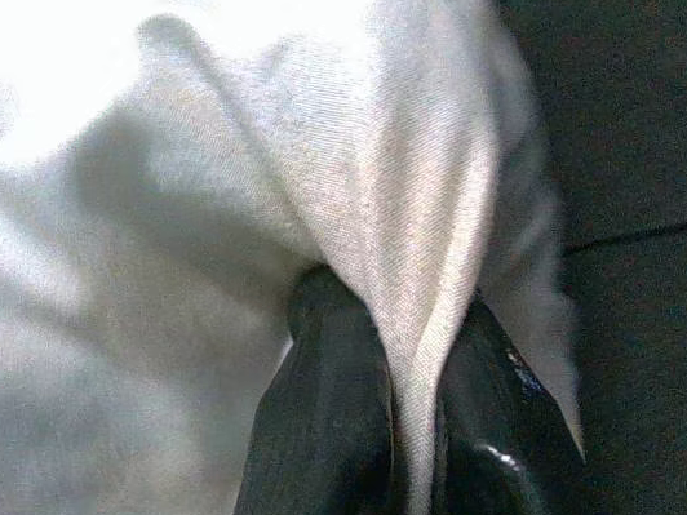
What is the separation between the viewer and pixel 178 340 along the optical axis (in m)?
0.085

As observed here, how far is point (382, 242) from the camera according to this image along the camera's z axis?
0.070 meters

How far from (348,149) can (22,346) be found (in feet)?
0.186

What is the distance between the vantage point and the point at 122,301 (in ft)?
0.268

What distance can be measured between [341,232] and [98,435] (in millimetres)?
49

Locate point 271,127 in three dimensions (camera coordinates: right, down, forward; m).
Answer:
(-0.010, -0.018, 0.074)

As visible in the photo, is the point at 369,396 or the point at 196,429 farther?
the point at 196,429

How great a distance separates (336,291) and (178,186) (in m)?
0.029

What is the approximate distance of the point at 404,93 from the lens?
7.6cm

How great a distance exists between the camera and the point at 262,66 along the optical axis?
0.246 feet

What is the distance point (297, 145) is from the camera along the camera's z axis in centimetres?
7.4

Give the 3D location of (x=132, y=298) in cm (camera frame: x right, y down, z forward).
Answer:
(-3.3, 0.6, 8.2)

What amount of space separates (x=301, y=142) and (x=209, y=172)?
0.049 ft

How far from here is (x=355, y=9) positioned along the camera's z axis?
0.080m

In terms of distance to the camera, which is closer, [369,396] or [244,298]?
[369,396]

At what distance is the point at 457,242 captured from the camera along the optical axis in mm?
69

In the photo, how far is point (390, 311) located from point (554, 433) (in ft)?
0.078

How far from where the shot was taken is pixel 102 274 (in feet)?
0.266

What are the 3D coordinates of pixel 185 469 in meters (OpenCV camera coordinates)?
(-0.025, 0.033, 0.083)

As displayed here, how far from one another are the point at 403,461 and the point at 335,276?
27mm
